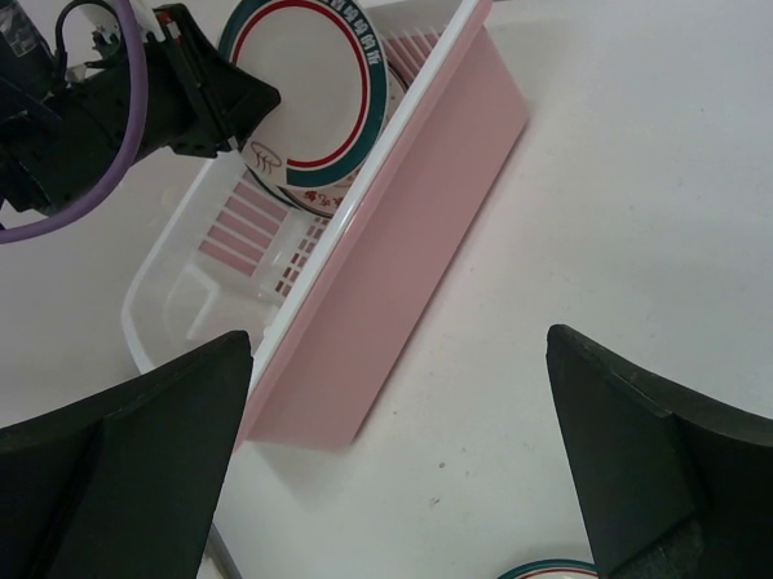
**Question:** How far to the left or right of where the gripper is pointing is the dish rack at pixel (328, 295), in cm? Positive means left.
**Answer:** 5.9

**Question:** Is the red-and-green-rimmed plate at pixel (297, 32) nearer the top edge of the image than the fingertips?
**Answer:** yes

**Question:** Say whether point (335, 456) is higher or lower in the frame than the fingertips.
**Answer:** lower

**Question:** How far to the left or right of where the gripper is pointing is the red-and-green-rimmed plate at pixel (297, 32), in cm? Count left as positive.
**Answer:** 9.5

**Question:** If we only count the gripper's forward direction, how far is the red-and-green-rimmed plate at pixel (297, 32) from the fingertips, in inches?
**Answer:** 14.1

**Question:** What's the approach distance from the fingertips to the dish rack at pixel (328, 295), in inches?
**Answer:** 6.0

